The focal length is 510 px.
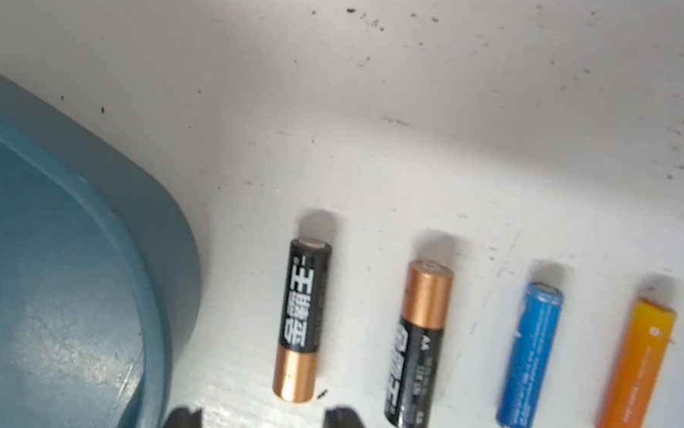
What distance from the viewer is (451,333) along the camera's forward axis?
18.4 centimetres

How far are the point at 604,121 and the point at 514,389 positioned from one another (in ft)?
0.266

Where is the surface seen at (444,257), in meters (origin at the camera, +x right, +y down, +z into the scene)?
(0.032, 0.012, 0.180)

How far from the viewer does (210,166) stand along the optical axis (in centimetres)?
17.5

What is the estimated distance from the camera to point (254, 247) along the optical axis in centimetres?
18.0

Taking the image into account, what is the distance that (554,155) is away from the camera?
0.173 metres

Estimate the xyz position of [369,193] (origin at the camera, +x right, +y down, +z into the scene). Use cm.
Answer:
(0.8, -0.7, 17.6)

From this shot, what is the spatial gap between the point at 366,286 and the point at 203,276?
5.7cm

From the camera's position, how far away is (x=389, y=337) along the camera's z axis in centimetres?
18.5

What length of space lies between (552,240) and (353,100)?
74 mm

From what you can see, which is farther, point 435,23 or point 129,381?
point 129,381

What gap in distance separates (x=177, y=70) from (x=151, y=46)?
1.2 centimetres

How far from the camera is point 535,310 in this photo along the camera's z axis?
0.172 meters

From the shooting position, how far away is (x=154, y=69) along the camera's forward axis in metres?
0.169

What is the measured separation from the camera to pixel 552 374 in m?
0.186

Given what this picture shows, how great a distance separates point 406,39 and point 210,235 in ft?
0.297

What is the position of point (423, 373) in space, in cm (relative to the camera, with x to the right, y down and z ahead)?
(2.3, 4.4, 17.3)

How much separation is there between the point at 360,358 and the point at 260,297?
0.127 ft

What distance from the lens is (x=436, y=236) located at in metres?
0.178
